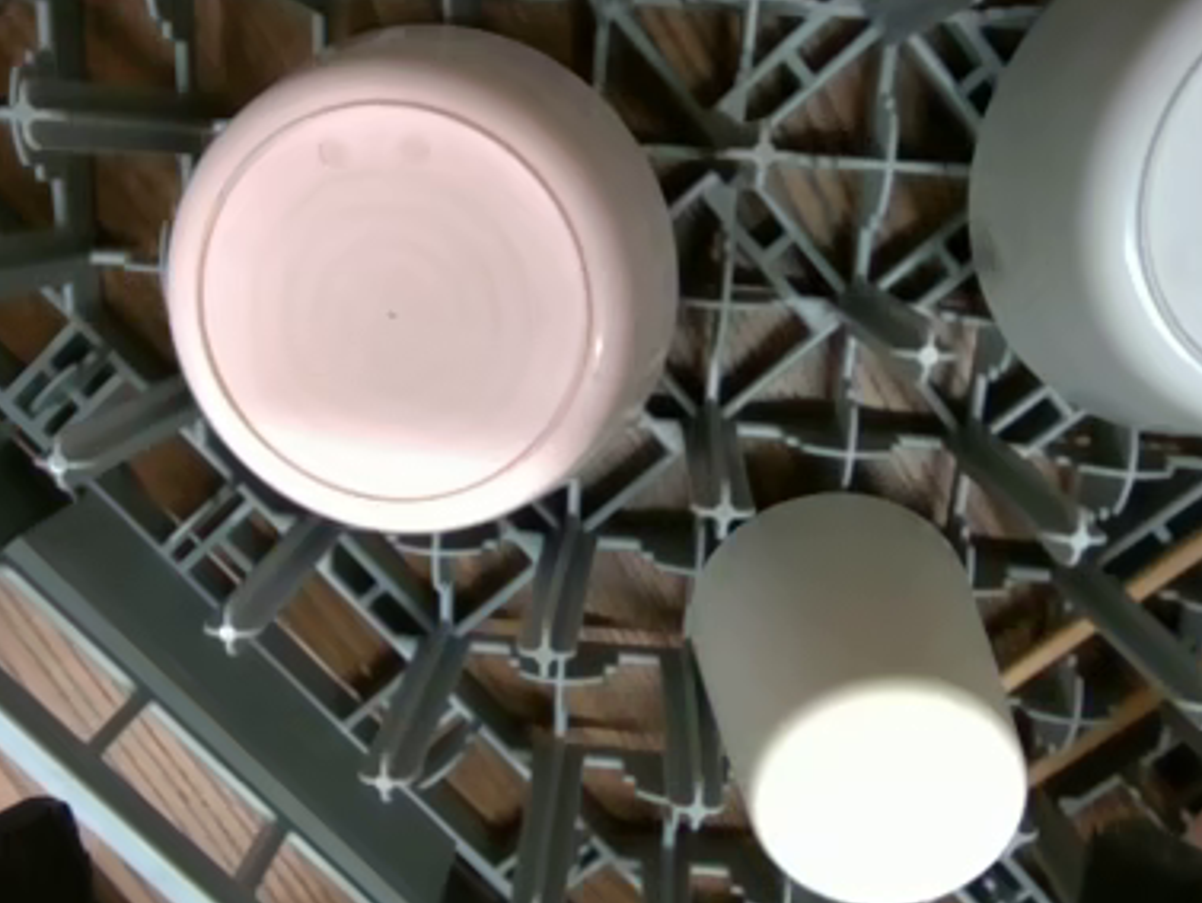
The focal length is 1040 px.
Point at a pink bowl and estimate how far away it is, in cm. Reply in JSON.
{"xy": [425, 247], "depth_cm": 20.3}
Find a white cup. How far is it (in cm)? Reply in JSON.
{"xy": [843, 646], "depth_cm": 21.7}
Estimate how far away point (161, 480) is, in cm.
31.5
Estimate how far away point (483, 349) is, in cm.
20.8
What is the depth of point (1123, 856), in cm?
8.8
